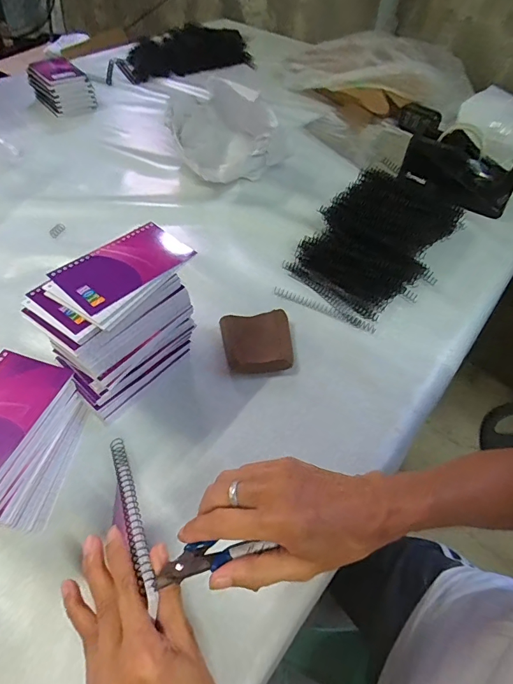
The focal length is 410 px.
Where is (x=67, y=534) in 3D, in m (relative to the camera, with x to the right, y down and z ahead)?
(-0.177, 0.180, 0.383)

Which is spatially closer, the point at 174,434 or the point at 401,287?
the point at 174,434

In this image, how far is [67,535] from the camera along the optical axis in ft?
1.253

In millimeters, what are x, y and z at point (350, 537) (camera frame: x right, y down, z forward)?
(61, 127, 266)

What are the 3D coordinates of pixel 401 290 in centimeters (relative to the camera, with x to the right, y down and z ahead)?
(21.7, -7.7, 61.3)

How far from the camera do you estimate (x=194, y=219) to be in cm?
70.1

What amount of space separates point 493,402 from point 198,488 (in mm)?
1423

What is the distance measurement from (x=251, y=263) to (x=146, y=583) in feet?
1.570

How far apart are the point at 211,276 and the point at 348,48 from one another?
843mm

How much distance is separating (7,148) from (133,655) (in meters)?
0.893

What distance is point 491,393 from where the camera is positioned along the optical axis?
58.67 inches

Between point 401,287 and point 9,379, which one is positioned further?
point 401,287

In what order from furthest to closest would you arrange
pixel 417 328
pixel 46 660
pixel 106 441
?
1. pixel 417 328
2. pixel 106 441
3. pixel 46 660

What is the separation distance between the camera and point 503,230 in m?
0.753

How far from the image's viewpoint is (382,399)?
49.2 centimetres

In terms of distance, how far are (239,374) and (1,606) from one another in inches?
12.19

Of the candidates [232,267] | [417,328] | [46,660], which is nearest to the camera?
[46,660]

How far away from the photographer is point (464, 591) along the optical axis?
45.9 cm

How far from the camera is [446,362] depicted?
1.771 feet

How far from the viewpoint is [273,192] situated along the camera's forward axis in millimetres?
774

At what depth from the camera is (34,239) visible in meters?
0.656

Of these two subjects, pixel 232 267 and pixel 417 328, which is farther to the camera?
pixel 232 267

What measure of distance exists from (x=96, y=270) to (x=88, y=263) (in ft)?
0.049
